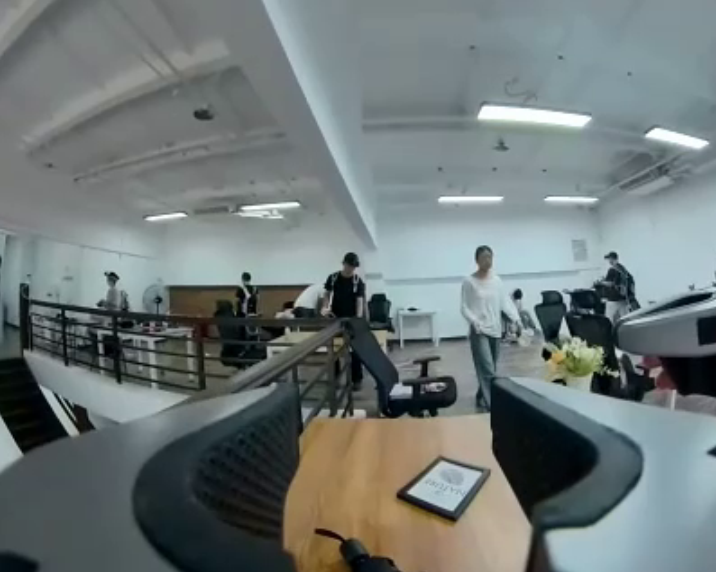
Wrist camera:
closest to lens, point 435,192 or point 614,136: point 614,136
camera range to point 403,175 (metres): 5.1
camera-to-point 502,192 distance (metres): 5.1
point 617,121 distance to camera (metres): 2.7
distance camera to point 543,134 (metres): 3.3
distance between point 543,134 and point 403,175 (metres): 2.7
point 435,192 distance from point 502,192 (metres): 1.5
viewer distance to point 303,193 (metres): 5.6
